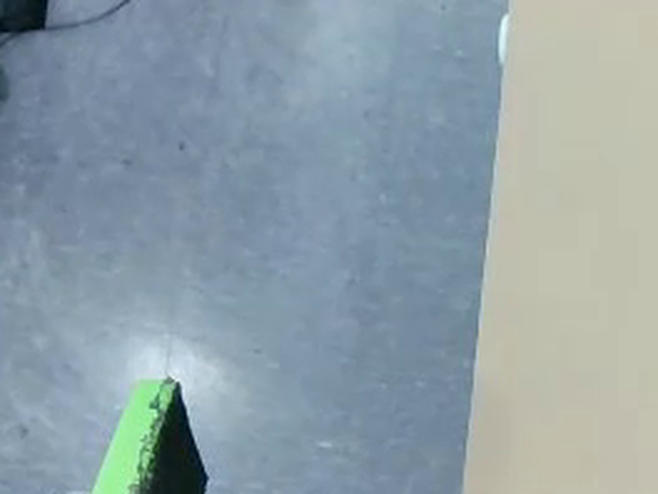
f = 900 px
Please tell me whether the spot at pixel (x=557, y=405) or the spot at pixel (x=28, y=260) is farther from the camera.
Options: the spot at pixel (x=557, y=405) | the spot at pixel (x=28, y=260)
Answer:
the spot at pixel (x=28, y=260)
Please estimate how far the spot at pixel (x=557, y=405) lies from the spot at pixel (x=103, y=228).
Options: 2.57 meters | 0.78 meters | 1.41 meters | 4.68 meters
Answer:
1.41 meters
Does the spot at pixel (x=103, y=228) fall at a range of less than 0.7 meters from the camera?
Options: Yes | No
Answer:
No
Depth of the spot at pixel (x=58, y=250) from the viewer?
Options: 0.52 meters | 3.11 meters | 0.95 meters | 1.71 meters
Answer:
1.71 meters
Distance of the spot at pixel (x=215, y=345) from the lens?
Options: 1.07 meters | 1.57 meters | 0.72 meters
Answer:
1.57 meters
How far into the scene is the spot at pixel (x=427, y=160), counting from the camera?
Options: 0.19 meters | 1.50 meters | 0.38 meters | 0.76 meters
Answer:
1.50 meters
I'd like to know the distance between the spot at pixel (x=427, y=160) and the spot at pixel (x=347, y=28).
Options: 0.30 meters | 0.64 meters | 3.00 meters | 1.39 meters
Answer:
0.30 meters
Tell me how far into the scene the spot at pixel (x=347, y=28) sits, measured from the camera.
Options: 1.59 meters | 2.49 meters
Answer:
1.59 meters
